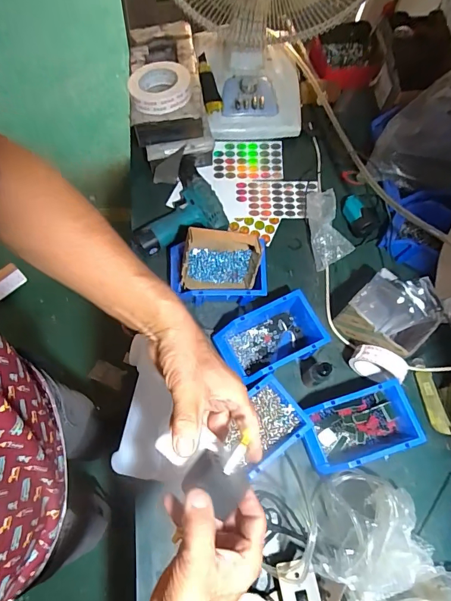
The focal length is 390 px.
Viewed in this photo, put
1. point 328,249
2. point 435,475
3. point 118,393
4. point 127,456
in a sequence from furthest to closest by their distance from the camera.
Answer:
point 118,393
point 328,249
point 435,475
point 127,456

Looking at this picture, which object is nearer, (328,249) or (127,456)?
(127,456)

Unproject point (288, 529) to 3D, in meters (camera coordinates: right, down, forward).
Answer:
(0.104, 0.402, 0.638)

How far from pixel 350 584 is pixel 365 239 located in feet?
2.094

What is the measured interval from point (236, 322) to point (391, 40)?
77.1 cm

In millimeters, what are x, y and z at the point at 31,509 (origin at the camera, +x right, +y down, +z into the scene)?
(-189, 204, 340)

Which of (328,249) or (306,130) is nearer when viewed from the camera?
(328,249)

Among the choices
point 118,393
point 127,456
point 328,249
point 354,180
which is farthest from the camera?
point 118,393

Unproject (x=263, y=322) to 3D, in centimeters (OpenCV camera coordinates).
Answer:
(7.0, 5.6, 78.5)

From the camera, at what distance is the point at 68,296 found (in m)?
1.527

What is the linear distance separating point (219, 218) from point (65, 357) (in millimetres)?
1031

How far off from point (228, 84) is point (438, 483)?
37.00 inches

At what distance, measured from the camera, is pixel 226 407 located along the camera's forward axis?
0.387m

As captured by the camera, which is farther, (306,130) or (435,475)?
(306,130)

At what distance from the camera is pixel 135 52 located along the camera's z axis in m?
0.937

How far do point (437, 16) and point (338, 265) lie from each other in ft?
1.971

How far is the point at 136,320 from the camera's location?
375mm

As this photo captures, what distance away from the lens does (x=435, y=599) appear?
563mm

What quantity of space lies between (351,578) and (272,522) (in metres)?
0.159

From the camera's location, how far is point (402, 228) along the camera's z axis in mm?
869

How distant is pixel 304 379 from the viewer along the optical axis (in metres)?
0.739

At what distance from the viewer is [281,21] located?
880 millimetres

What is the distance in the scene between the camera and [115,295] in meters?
0.364
